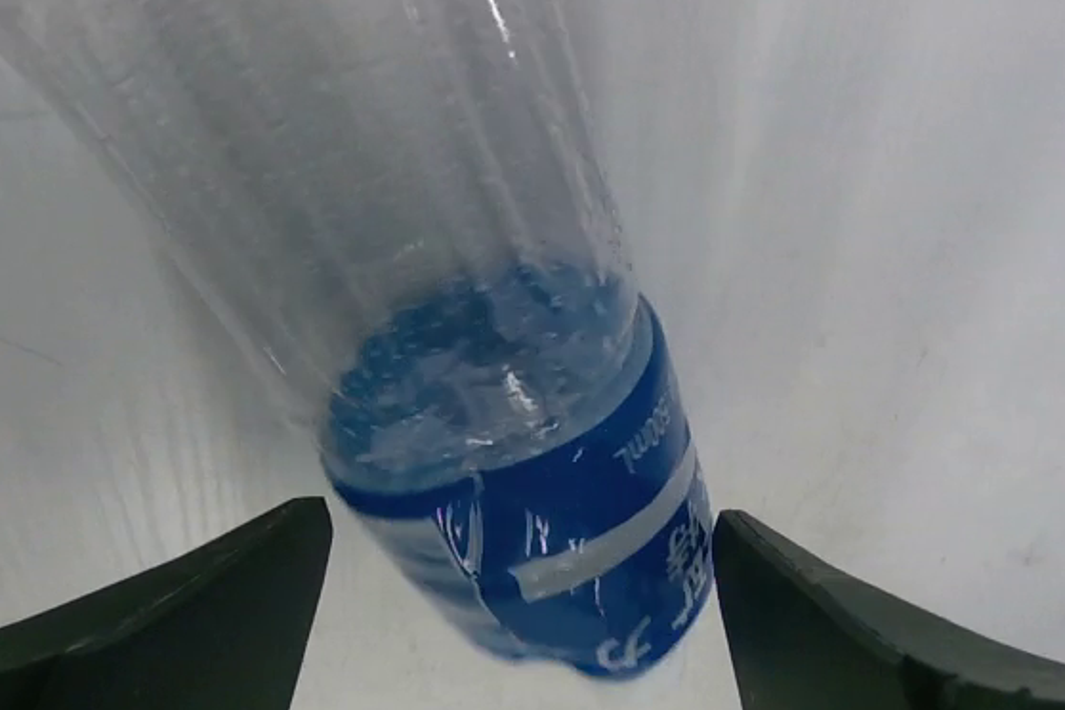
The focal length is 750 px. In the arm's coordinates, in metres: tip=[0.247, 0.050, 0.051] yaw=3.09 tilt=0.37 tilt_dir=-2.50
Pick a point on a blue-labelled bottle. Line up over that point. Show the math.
Blue-labelled bottle: pixel (527, 474)
Where the gripper would land: (516, 511)
Gap right in the image ≈ -0.002 m
Gap up in the image ≈ 0.025 m
Image right, in the arm's axes = (cos(yaw), sin(yaw)) = (cos(3.09), sin(3.09)) = (-0.999, 0.052)
Image up, in the arm's axes = (-sin(yaw), cos(yaw)) = (-0.052, -0.999)
Move = gap right × image right + gap up × image up = -0.002 × (-0.999, 0.052) + 0.025 × (-0.052, -0.999) = (0.001, -0.025) m
New position = tip + move = (0.247, 0.050) + (0.001, -0.025) = (0.248, 0.025) m
Distance to move = √(0.001² + (-0.025)²) = 0.025 m
Already lined up (within 0.02 m)? 0.025 ≥ 0.02, so no
